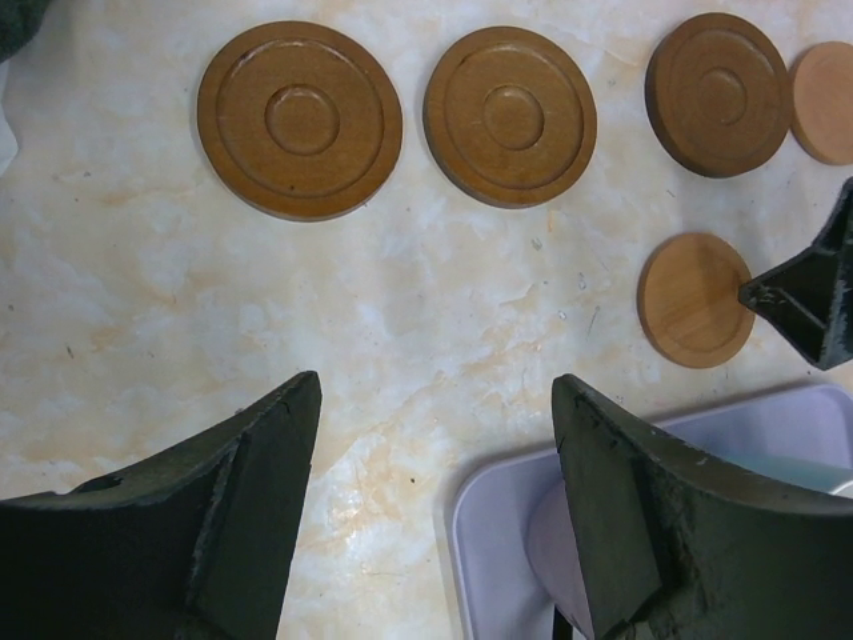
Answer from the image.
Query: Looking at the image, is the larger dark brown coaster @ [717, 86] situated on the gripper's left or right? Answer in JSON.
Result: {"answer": "right"}
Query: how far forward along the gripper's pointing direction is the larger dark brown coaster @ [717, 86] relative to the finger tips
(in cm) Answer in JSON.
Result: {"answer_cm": 26.7}
